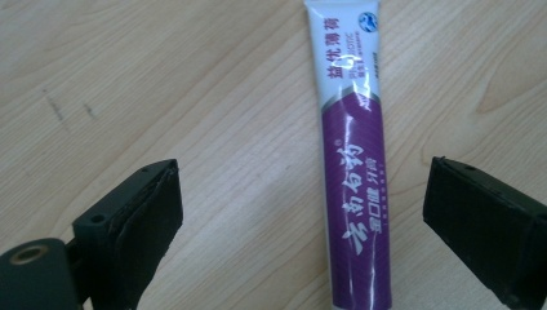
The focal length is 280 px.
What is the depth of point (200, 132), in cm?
18.1
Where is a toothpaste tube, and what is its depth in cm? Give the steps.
Pixel: (342, 20)
Edge pixels: (324, 156), (383, 153)
Size in the image = √((383 - 324)² + (156 - 153)²) = 59 px
Physical size ≈ 3.1 cm
Distance from the camera = focal length · physical size / size in the image = 280 · 3.1 / 59 = 14.7 cm
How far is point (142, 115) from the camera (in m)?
0.189
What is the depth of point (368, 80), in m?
0.152
